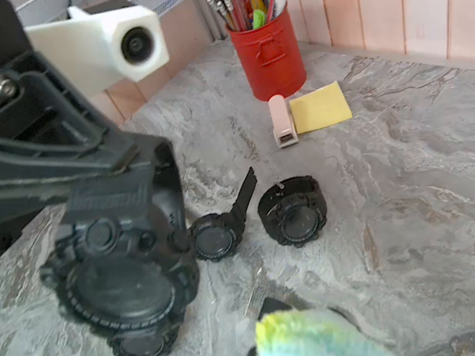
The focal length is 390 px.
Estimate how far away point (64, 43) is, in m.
0.210
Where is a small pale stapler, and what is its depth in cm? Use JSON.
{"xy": [282, 122], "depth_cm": 52.1}
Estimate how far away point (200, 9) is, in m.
0.803
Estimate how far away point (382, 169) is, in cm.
44.6
